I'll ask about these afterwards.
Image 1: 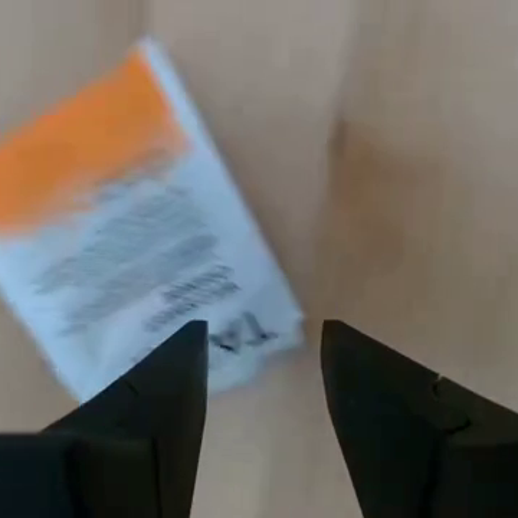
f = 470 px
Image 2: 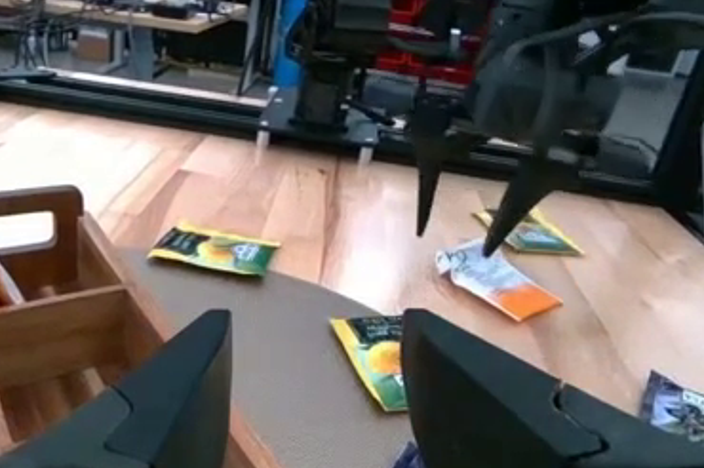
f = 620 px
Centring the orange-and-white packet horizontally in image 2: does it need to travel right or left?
Left.
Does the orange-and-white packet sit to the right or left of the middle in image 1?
Left.
